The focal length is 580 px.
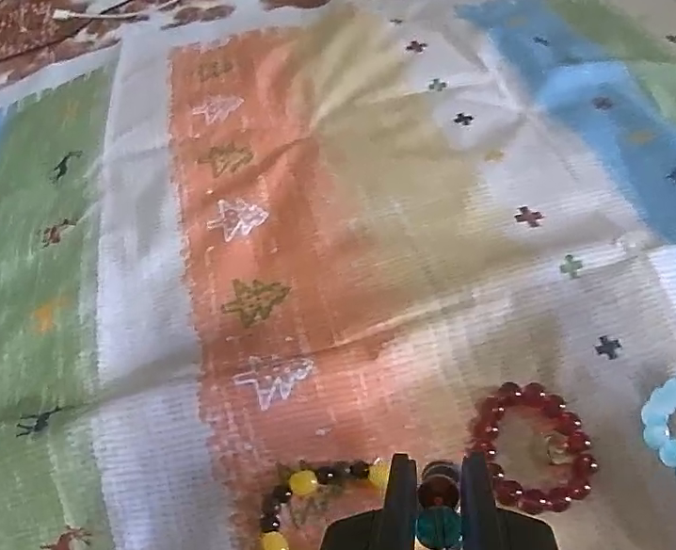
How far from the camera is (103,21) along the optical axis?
62.5cm

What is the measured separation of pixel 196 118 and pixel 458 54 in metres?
0.25

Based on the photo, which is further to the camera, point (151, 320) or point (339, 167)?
point (339, 167)

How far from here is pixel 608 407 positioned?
29.1 centimetres

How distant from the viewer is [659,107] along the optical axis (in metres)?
0.47

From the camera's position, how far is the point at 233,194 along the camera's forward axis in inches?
16.33

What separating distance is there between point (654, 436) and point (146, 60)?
55.6 centimetres

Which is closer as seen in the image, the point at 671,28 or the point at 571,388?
the point at 571,388

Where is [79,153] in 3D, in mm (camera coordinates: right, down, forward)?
(-227, -108, 463)

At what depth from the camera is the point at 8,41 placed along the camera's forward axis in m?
0.63

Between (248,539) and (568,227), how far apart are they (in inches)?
11.15

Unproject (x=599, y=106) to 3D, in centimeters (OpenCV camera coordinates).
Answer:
(22.8, -15.7, 46.7)

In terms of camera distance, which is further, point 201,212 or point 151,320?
point 201,212

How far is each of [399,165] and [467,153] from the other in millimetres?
53

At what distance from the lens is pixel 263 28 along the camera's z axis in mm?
574

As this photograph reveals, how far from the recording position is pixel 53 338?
0.34 meters

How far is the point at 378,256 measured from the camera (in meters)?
0.37

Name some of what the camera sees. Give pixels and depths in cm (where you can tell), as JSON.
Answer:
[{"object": "dark red bracelet", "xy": [533, 447]}, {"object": "striped cloth", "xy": [333, 239], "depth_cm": 38.1}, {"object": "multicolour bead bracelet", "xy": [439, 530]}]
